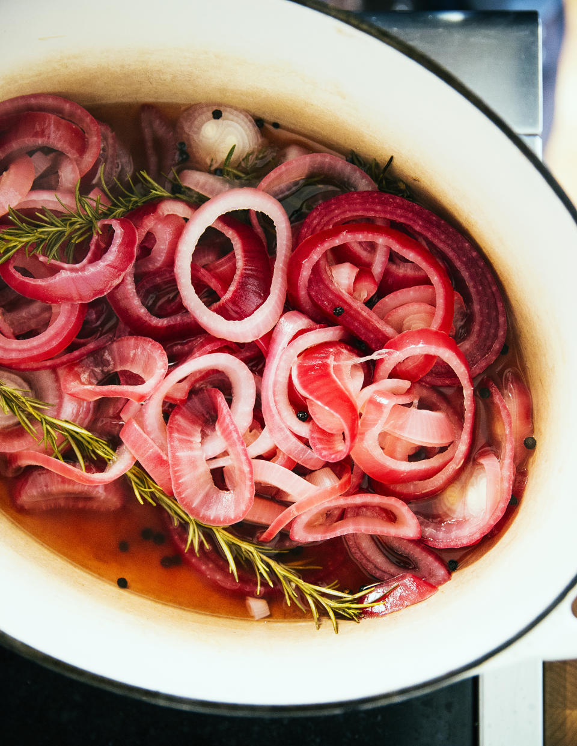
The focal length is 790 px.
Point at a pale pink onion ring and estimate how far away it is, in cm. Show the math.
Location: (279, 271)
Edge pixels: (233, 340), (237, 190)
Size in the image = √((237 − 233)² + (340 − 190)²) = 150 px
True size ≈ 5.5 cm
Depth = focal length × true size / size in the image = 790 × 5.5 / 150 = 29.0 cm
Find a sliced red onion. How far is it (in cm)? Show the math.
Location: (449, 253)
Edge pixels: (350, 193), (503, 339)
Size in the image = √((503 − 350)² + (339 − 193)²) = 211 px
True size ≈ 7.9 cm
Depth = focal length × true size / size in the image = 790 × 7.9 / 211 = 29.6 cm
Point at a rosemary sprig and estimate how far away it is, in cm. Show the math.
Location: (381, 176)
Edge pixels: (349, 153), (414, 199)
Size in the image = √((414 − 349)² + (199 − 153)²) = 80 px
True size ≈ 3.1 cm
Depth = focal length × true size / size in the image = 790 × 3.1 / 80 = 30.6 cm
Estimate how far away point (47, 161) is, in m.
0.298
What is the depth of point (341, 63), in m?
0.266
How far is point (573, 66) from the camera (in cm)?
40.2
